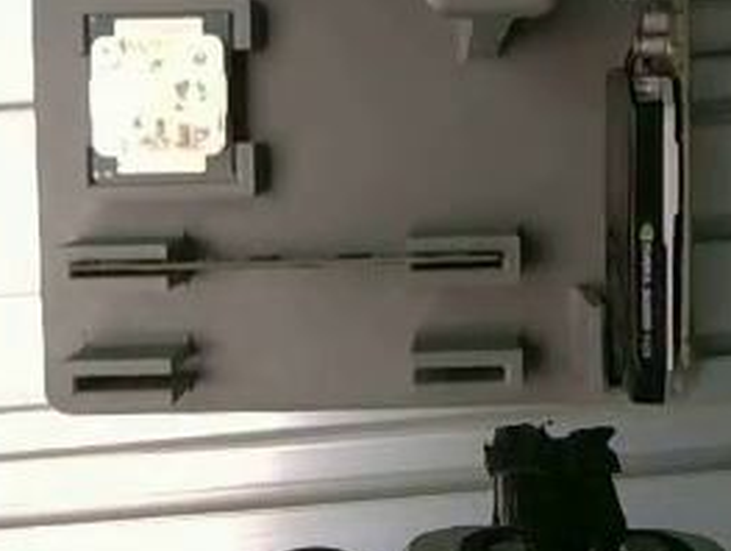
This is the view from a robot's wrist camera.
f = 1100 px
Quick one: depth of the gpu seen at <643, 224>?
28.7 centimetres
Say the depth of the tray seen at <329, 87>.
36.4 centimetres
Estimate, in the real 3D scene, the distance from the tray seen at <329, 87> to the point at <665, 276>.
13.5 centimetres
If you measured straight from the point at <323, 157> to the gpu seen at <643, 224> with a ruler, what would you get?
12.2 centimetres
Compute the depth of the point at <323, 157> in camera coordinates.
36.7 centimetres
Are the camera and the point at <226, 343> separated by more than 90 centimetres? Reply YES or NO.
NO
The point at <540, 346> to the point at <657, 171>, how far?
10.1 centimetres
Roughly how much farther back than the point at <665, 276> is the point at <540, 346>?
8.1 centimetres
